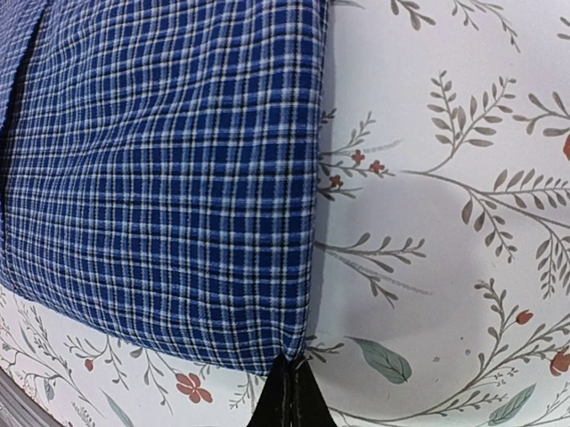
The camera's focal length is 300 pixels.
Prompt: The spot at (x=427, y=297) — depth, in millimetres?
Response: 86 millimetres

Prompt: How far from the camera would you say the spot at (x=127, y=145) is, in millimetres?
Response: 101 millimetres

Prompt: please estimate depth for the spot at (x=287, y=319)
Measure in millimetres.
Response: 91 millimetres

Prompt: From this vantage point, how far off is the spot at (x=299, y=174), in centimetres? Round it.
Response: 9 centimetres

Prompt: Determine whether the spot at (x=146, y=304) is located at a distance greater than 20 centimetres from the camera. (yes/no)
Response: no

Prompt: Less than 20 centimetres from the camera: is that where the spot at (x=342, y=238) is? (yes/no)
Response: yes

